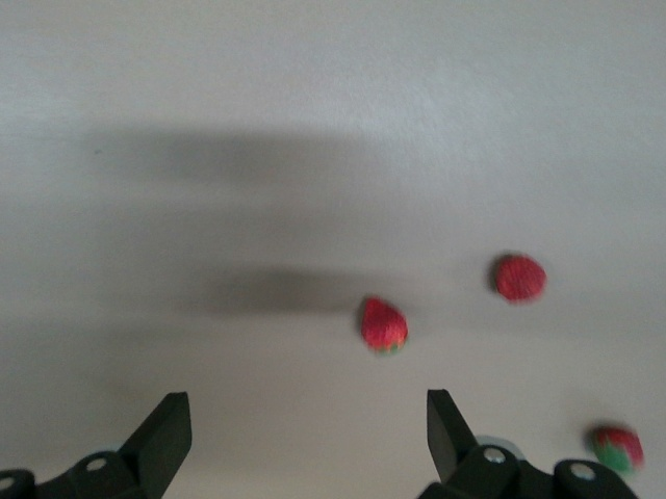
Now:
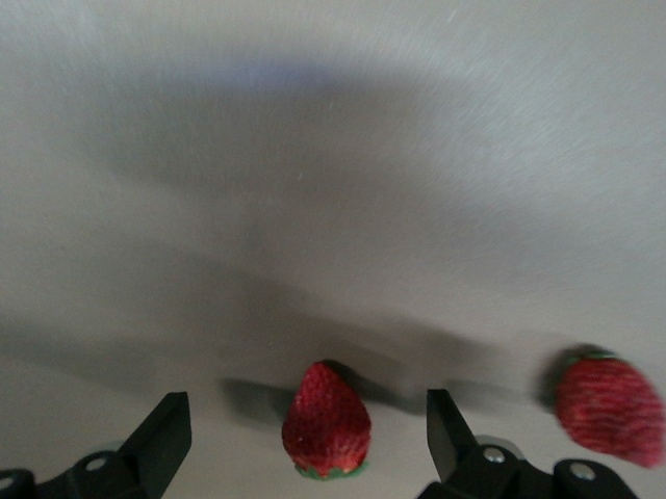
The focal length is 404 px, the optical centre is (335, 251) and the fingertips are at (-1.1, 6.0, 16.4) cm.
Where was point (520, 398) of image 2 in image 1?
[475, 291]
